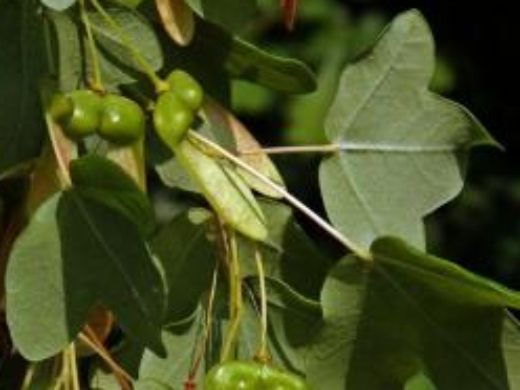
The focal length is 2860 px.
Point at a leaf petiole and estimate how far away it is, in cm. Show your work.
Pixel: (282, 193)
Endpoints: (189, 133), (370, 258)
Span in pixels = √((370 - 189)² + (258 - 133)²) = 220 px
Actual span ≈ 2.5 cm
Distance from the camera = focal length · actual span / span in pixels = 2860 · 2.5 / 220 = 32.5 cm
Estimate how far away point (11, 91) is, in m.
0.329
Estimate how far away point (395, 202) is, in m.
0.348
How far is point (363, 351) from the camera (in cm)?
32.8
